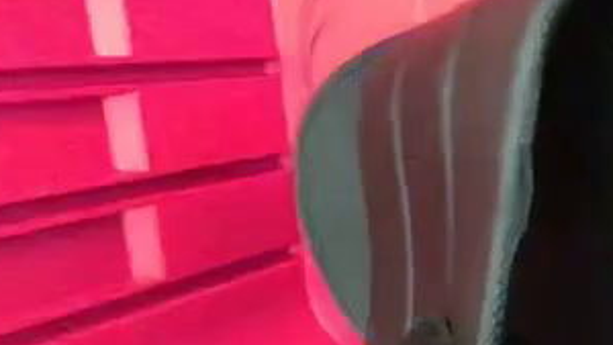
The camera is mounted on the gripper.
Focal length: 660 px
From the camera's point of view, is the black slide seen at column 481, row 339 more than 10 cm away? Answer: no
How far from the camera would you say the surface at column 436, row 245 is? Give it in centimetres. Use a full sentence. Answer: Relative to the camera, the surface at column 436, row 245 sits at a depth of 11.4 cm.
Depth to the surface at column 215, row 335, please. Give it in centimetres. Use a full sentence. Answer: Seen from the camera, the surface at column 215, row 335 lies at a depth of 19.2 cm.
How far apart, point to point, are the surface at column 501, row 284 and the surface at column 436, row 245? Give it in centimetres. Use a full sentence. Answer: The surface at column 501, row 284 and the surface at column 436, row 245 sit about 3.0 cm from each other.
